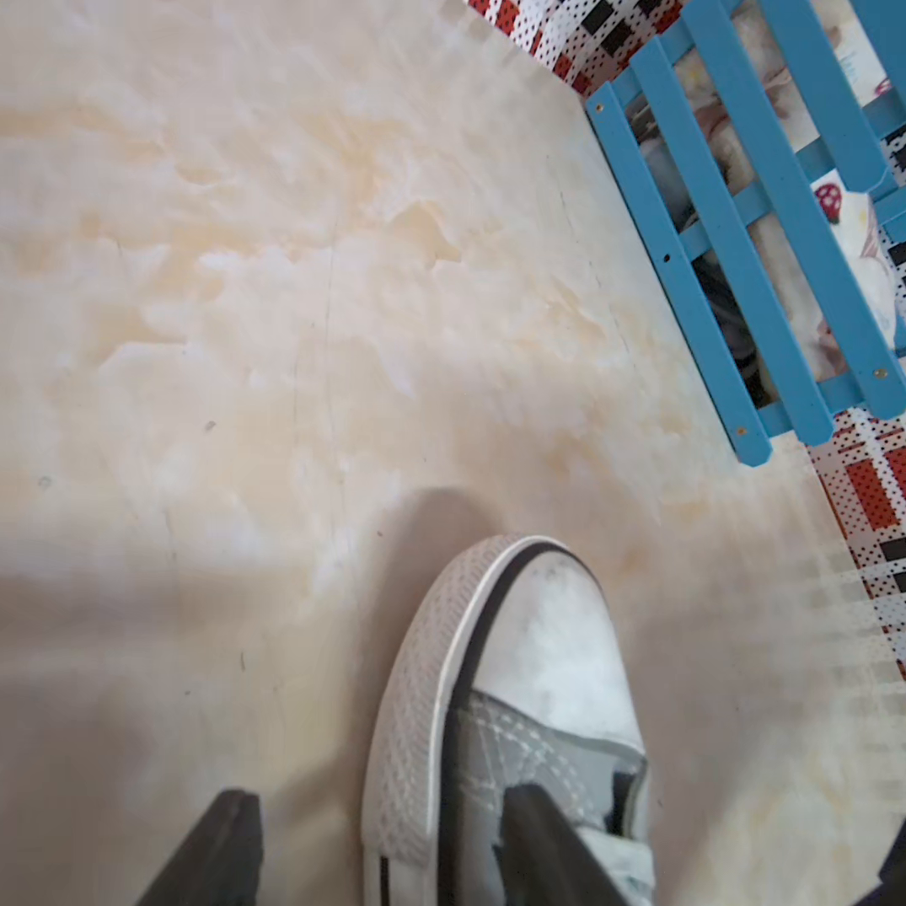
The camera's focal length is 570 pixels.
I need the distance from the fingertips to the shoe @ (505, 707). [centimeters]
4.8
